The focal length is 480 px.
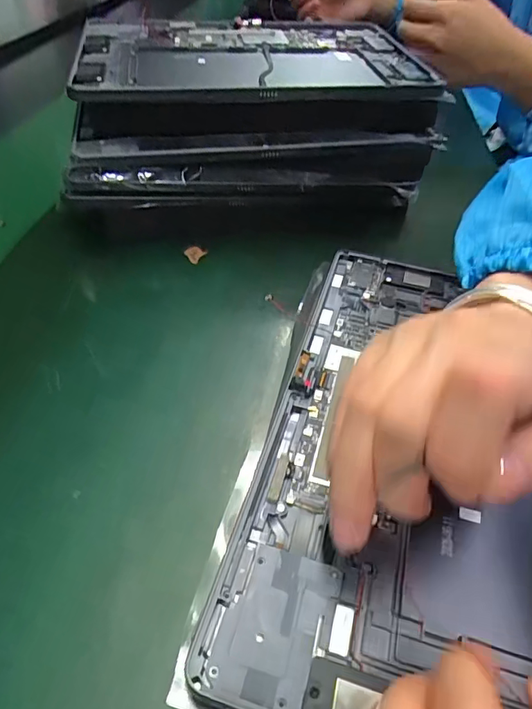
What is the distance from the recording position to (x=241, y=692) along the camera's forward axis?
5.62 inches

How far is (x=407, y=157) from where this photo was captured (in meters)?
0.340

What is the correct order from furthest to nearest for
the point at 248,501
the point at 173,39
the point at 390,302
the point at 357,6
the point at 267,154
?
the point at 357,6, the point at 173,39, the point at 267,154, the point at 390,302, the point at 248,501

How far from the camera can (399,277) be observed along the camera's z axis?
0.305 meters

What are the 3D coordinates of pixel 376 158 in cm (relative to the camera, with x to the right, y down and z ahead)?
(7.8, -13.8, 33.9)

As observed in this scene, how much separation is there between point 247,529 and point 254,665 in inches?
1.72

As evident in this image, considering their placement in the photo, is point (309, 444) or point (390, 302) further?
point (390, 302)

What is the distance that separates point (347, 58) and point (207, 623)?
0.414m

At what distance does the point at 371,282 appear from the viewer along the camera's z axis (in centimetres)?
30.1

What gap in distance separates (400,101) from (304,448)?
25.8cm

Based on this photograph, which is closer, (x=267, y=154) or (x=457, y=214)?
(x=267, y=154)

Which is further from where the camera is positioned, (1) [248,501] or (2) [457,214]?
(2) [457,214]

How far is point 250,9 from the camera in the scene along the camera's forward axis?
0.990 meters

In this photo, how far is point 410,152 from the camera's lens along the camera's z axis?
0.338m

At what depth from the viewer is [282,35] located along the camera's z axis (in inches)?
16.04

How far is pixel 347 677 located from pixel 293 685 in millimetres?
17

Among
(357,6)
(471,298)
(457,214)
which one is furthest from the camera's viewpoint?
(357,6)

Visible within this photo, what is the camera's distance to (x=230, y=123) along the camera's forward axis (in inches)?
12.49

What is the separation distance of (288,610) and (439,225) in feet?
1.684

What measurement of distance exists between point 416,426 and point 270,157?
0.805 ft

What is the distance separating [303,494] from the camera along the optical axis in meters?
0.194

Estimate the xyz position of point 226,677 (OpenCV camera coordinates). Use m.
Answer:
(-0.012, 0.098, 0.146)

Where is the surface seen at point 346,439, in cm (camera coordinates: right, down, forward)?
(2.5, 2.6, 15.0)
